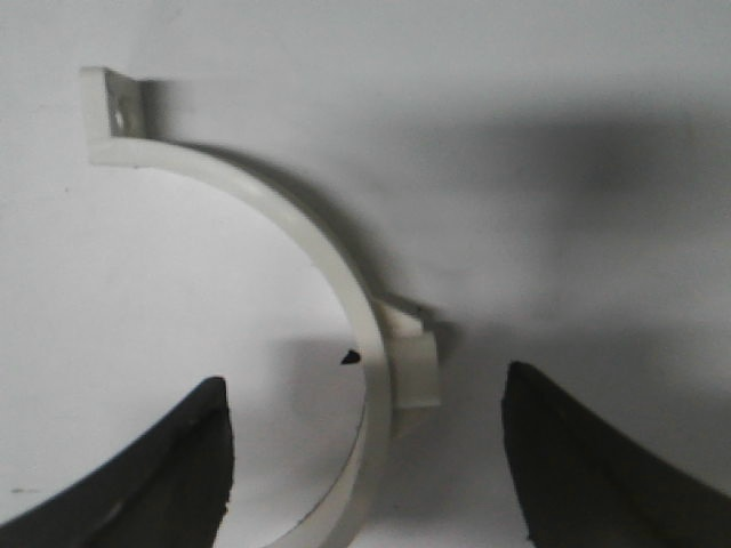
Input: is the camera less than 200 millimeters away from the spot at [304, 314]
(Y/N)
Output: Y
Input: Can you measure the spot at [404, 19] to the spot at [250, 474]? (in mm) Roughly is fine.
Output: 126
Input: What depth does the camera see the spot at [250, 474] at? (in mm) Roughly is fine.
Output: 154
